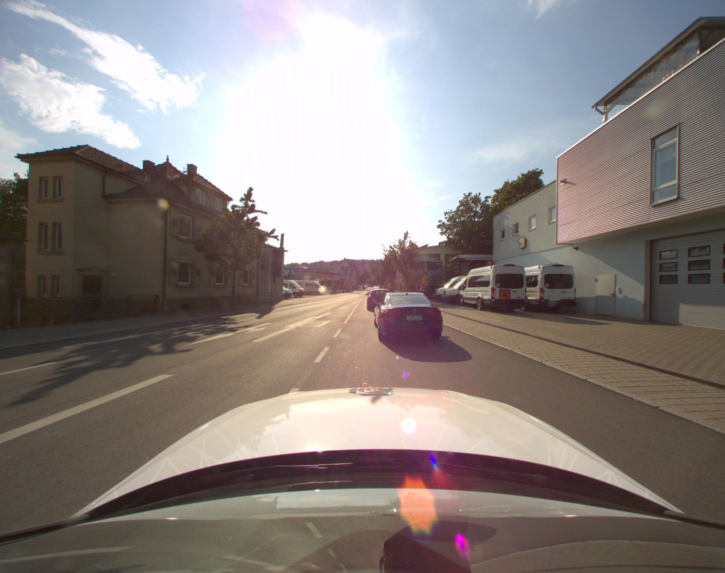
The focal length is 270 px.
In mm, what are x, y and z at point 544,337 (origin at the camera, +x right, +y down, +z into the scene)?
(5110, 1484, 7832)

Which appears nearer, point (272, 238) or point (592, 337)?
point (592, 337)

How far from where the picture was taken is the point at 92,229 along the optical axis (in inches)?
591

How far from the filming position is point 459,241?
1148 inches

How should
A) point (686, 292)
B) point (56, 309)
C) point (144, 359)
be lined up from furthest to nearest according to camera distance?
point (56, 309) → point (686, 292) → point (144, 359)

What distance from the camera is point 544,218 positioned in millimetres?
19035

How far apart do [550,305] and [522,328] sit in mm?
7389

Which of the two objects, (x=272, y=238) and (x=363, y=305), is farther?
(x=363, y=305)

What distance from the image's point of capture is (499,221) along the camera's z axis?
84.9 ft

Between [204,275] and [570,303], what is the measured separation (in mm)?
22855

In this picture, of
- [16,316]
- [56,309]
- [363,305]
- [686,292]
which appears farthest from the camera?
[363,305]

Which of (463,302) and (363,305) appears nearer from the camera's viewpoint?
(463,302)

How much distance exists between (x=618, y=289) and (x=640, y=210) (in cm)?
398

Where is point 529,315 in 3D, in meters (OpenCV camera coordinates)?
(8.08, 1.50, 13.53)

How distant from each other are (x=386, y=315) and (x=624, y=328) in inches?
338

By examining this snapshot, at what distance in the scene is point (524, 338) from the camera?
7571mm

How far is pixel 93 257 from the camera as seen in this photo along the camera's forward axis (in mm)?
15092

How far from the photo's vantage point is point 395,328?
22.8 ft

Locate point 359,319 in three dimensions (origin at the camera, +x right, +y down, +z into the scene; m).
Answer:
(-0.37, 1.65, 13.01)

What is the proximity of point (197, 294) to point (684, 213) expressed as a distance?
79.5 feet

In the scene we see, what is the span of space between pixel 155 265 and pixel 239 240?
208 inches

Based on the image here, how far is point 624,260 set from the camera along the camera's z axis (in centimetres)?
1289

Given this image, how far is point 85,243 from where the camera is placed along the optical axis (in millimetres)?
14707
